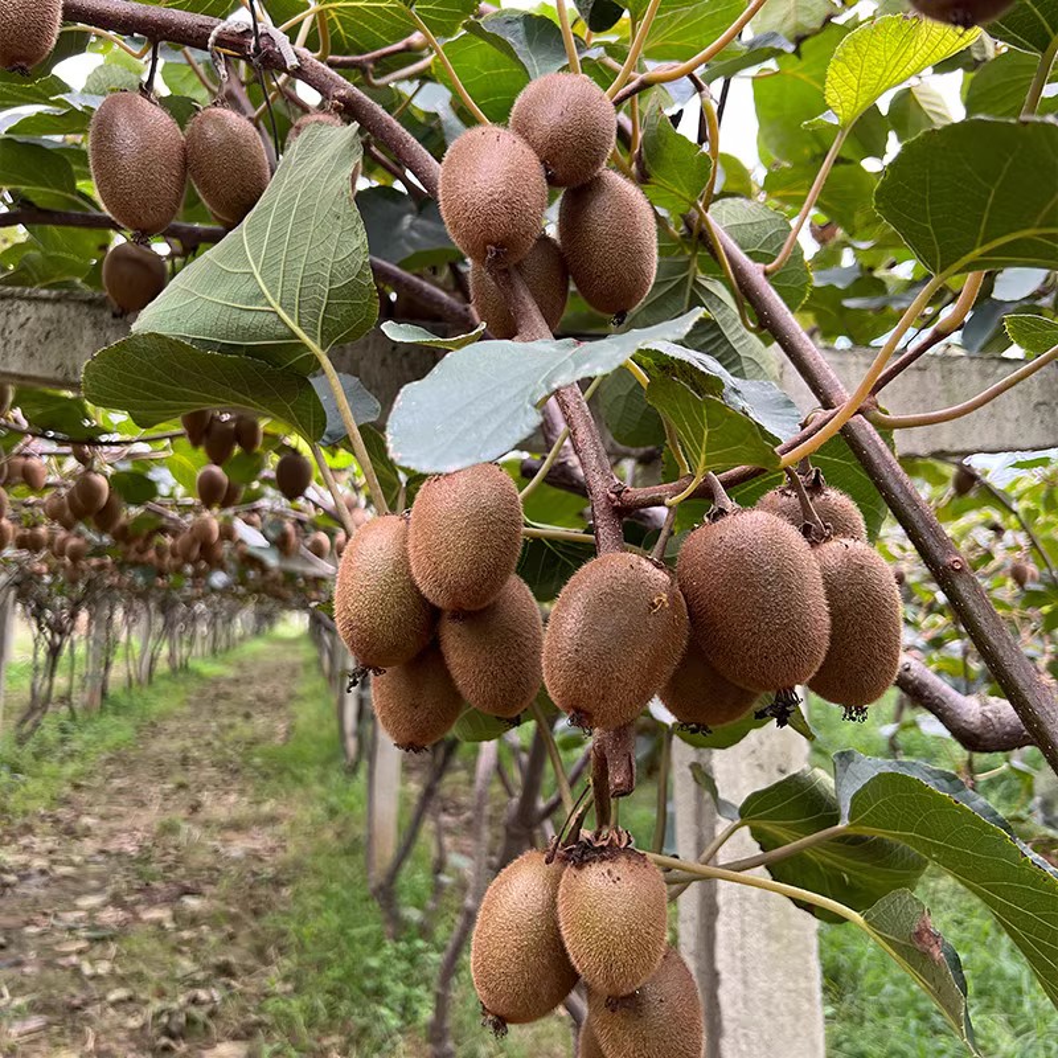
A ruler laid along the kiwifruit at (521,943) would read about 61 millimeters.
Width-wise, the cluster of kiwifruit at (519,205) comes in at 89 millimeters.
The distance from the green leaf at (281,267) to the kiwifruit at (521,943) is 286 millimeters.
